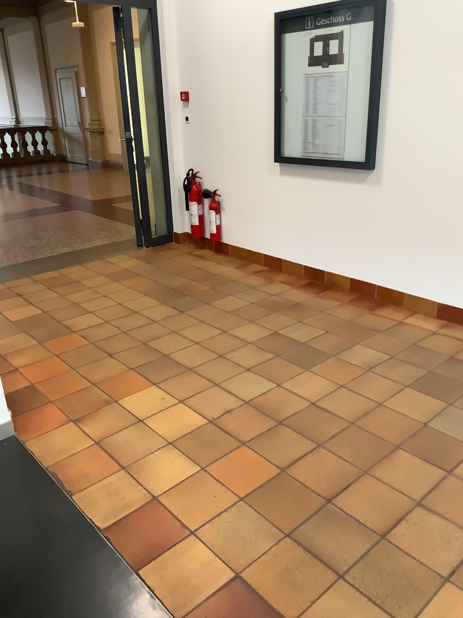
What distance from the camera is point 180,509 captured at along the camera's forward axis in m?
2.02

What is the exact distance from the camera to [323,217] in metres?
4.25

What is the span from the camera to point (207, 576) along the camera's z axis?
1.74m

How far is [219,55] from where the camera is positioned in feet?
15.1

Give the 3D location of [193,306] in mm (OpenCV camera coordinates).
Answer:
(-292, 34, 3982)

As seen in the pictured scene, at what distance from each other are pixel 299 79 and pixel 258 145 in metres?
0.69

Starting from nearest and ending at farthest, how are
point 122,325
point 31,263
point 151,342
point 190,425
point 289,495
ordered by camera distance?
1. point 289,495
2. point 190,425
3. point 151,342
4. point 122,325
5. point 31,263

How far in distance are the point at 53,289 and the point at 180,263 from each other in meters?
1.22

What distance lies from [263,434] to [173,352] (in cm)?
100

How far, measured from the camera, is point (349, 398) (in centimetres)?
274

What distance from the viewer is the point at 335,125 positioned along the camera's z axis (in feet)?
12.8

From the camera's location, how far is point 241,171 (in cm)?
481

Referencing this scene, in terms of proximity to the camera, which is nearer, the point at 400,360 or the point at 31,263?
the point at 400,360

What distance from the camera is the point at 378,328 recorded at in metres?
3.55

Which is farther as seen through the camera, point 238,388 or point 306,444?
point 238,388

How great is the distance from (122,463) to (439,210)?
260 cm

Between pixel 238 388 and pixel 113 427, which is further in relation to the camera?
pixel 238 388

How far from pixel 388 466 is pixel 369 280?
2.12 m

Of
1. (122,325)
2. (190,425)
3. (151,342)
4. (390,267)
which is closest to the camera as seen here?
(190,425)

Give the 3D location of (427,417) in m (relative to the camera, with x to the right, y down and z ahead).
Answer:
(0.97, 0.57, 2.55)

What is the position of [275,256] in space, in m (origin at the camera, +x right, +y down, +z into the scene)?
(0.42, -0.44, 4.84)

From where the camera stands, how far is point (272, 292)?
4234mm

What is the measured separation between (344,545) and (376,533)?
0.14 metres
